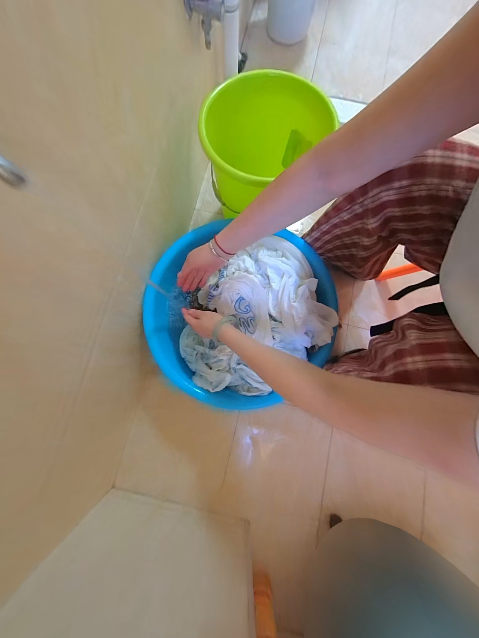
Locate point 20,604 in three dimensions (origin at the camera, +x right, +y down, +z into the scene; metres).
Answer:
(-0.386, 0.505, 0.368)

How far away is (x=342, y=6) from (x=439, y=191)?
1405 mm

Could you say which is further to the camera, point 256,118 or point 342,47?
point 342,47

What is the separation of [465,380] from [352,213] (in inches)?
12.43

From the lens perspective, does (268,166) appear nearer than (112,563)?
No

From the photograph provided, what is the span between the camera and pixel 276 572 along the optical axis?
543 mm

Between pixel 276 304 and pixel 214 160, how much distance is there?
344 millimetres

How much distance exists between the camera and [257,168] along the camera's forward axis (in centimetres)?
67.8

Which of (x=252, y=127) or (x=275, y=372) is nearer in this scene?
(x=275, y=372)

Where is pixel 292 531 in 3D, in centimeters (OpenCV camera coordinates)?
(15.6, 62.5, 61.1)

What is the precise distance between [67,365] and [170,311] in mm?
275

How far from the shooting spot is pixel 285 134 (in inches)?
23.55

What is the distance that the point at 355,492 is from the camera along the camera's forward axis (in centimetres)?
65.7

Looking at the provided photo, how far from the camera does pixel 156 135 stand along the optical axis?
1.677 ft

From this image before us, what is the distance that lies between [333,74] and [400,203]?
1008 mm

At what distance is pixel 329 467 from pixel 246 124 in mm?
1067

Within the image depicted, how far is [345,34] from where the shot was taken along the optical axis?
2.976 ft

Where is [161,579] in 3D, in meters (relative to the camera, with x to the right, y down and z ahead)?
(-0.160, 0.536, 0.427)

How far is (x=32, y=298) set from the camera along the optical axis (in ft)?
0.86

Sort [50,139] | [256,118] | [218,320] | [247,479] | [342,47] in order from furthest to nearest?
[342,47]
[247,479]
[256,118]
[218,320]
[50,139]

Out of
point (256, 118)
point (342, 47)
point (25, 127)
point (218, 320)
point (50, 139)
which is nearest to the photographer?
point (25, 127)

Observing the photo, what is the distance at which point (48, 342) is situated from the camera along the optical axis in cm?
29.8

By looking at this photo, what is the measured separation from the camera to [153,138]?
49.9 centimetres
